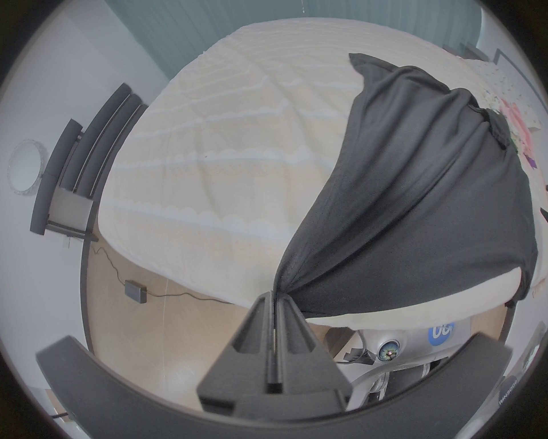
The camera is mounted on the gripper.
Question: Is the surface at (174, 133) less than 400 millimetres out from the lens?
Answer: Yes.

Question: The surface at (243, 195) is less than 350 millimetres from camera, true?
Answer: Yes.

Question: Would you say the surface at (202, 289) is behind the surface at (343, 188), depth-wise, from the camera's view?
Answer: Yes.

Question: Next, the distance between the surface at (202, 289) and the surface at (243, 195).
Answer: About 109 millimetres.

Question: What's the depth to the surface at (180, 193)?
Answer: About 161 millimetres.

